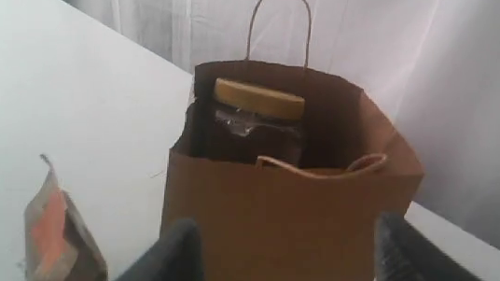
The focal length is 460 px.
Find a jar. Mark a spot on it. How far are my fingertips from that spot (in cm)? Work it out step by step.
Where the fingertips would meet: pixel (285, 257), depth ≈ 12.0 cm
Jar: pixel (255, 122), depth ≈ 43.8 cm
Forward = object depth - fingertip depth = 43.8 - 12.0 = 31.8 cm
Right of the fingertips ≈ -2.5 cm
Down from the fingertips ≈ -3.9 cm
Total distance = √(forward² + right² + down²) = √(31.8² + (-2.5)² + (-3.9)²) = 32.1 cm
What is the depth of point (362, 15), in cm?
78.7
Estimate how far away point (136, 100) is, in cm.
87.8
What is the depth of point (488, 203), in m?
0.770
